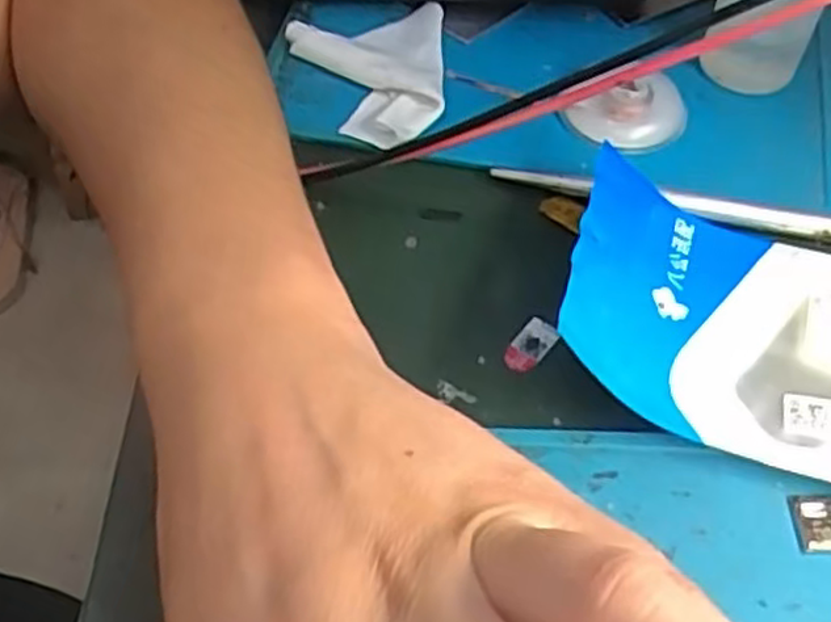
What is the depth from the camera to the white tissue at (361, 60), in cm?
32.7
